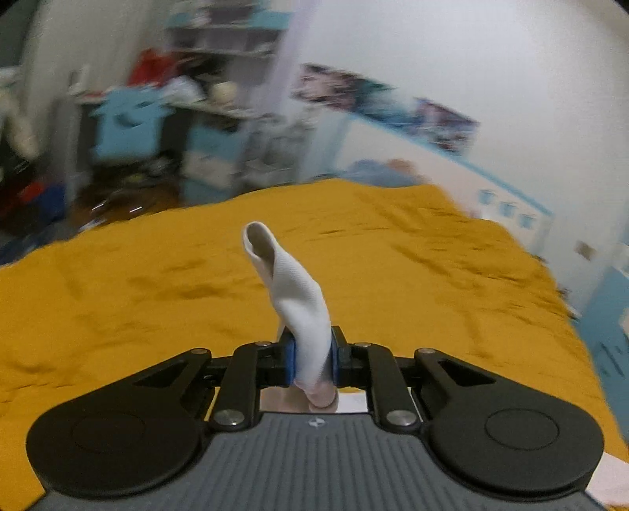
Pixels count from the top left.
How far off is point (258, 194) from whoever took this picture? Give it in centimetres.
95.1 centimetres or so.

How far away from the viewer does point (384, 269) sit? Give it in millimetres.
The depth is 860 millimetres.

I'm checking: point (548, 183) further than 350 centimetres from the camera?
no

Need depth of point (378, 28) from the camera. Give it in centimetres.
Estimated at 152.0 centimetres.

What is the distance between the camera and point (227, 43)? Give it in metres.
That's 1.716 metres.

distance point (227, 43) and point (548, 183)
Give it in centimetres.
Straight line: 255.0 centimetres.

